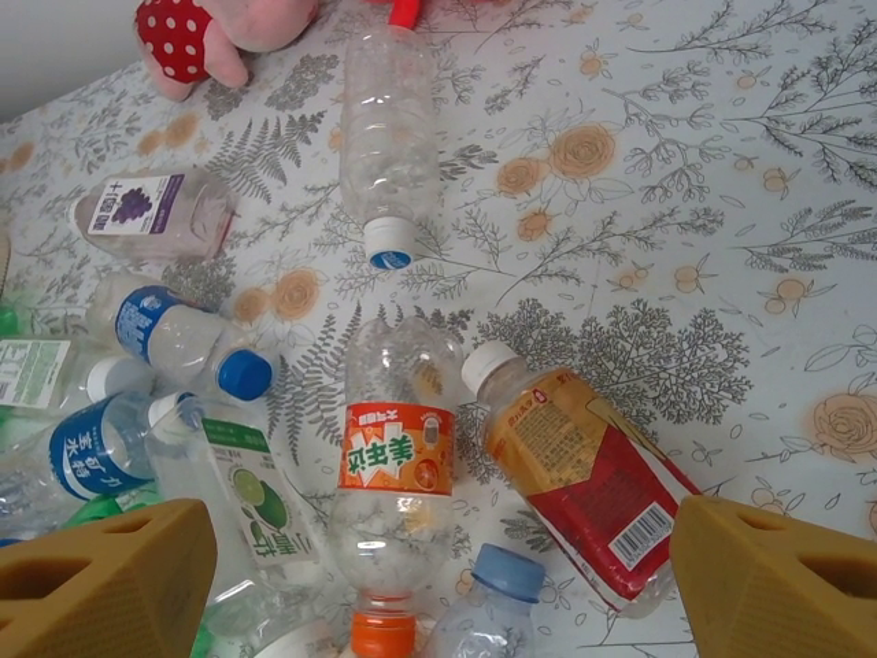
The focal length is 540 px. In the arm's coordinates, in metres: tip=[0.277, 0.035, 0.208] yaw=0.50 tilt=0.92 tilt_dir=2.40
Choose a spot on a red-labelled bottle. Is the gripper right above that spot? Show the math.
Red-labelled bottle: at (589, 480)
Spot straight below the gripper: (581, 537)
Offset right in the image: about 0.006 m
Offset up in the image: about 0.022 m
Image right, in the arm's axes = (cos(yaw), sin(yaw)) = (cos(0.50), sin(0.50)) = (0.878, 0.479)
Image up, in the arm's axes = (-sin(yaw), cos(yaw)) = (-0.479, 0.878)
Move = offset right * image right + offset up * image up = 0.006 * (0.878, 0.479) + 0.022 * (-0.479, 0.878) = (-0.005, 0.022) m
New position = tip + move = (0.277, 0.035) + (-0.005, 0.022) = (0.272, 0.057) m
Distance to move = sqrt((-0.005)^2 + 0.022^2) = 0.023 m
Lined up (within 0.02 m)? 0.023 >= 0.02, so no
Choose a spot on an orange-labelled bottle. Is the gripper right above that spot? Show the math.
Orange-labelled bottle: at (395, 465)
Spot straight below the gripper: (581, 537)
Offset right in the image: about -0.081 m
Offset up in the image: about 0.033 m
Image right, in the arm's axes = (cos(yaw), sin(yaw)) = (cos(0.50), sin(0.50)) = (0.878, 0.479)
Image up, in the arm's axes = (-sin(yaw), cos(yaw)) = (-0.479, 0.878)
Move = offset right * image right + offset up * image up = -0.081 * (0.878, 0.479) + 0.033 * (-0.479, 0.878) = (-0.087, -0.010) m
New position = tip + move = (0.277, 0.035) + (-0.087, -0.010) = (0.190, 0.025) m
Distance to move = sqrt((-0.087)^2 + (-0.010)^2) = 0.088 m
Lined up (within 0.02 m)? 0.088 >= 0.02, so no
